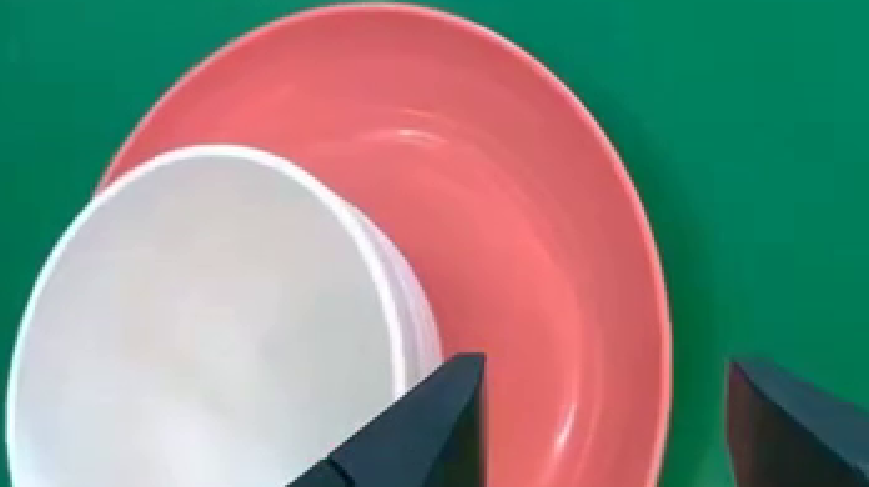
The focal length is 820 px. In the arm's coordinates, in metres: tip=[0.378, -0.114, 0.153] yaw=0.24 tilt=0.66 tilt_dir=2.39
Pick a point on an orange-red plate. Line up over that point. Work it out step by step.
Orange-red plate: at (568, 278)
Going straight down, the gripper lands at: (781, 396)
Gap right in the image ≈ -0.064 m
Gap up in the image ≈ 0.038 m
Image right, in the arm's axes = (cos(yaw), sin(yaw)) = (cos(0.24), sin(0.24)) = (0.971, 0.238)
Image up, in the arm's axes = (-sin(yaw), cos(yaw)) = (-0.238, 0.971)
Move = gap right × image right + gap up × image up = -0.064 × (0.971, 0.238) + 0.038 × (-0.238, 0.971) = (-0.071, 0.022) m
Target = tip + move = (0.378, -0.114) + (-0.071, 0.022) = (0.307, -0.092) m
Distance to move = √((-0.071)² + 0.022²) = 0.074 m
Lined up before moving (within 0.02 m)? 0.074 ≥ 0.02, so no
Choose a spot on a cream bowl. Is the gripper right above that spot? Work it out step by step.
Cream bowl: at (206, 365)
Going straight down, the gripper lands at: (781, 396)
Gap right in the image ≈ -0.197 m
Gap up in the image ≈ 0.011 m
Image right, in the arm's axes = (cos(yaw), sin(yaw)) = (cos(0.24), sin(0.24)) = (0.971, 0.238)
Image up, in the arm's axes = (-sin(yaw), cos(yaw)) = (-0.238, 0.971)
Move = gap right × image right + gap up × image up = -0.197 × (0.971, 0.238) + 0.011 × (-0.238, 0.971) = (-0.194, -0.036) m
Target = tip + move = (0.378, -0.114) + (-0.194, -0.036) = (0.184, -0.150) m
Distance to move = √((-0.194)² + (-0.036)²) = 0.197 m
Lined up (within 0.02 m)? 0.197 ≥ 0.02, so no
